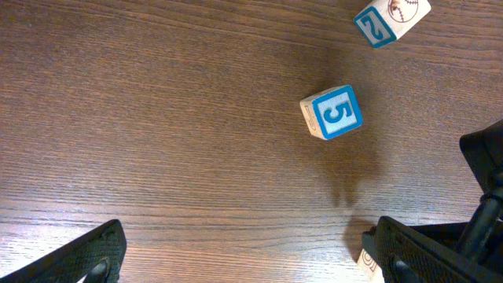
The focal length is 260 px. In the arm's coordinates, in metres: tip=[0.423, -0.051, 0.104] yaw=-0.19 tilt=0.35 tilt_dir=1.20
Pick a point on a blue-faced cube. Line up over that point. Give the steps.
Blue-faced cube: at (331, 109)
Going straight down, the gripper lands at: (241, 168)
Offset right in the image: about 0.060 m
Offset up in the image: about 0.048 m
Image right, in the arm's axes = (cos(yaw), sin(yaw)) = (cos(-0.19), sin(-0.19)) = (0.982, -0.189)
Image up, in the arm's axes = (-sin(yaw), cos(yaw)) = (0.189, 0.982)
Move = offset right * image right + offset up * image up = 0.060 * (0.982, -0.189) + 0.048 * (0.189, 0.982) = (0.068, 0.036) m
Target = tip + move = (0.423, -0.051) + (0.068, 0.036) = (0.491, -0.015) m
Distance to move = sqrt(0.068^2 + 0.036^2) = 0.077 m
Lined up before moving (within 0.02 m)? 0.077 >= 0.02, so no
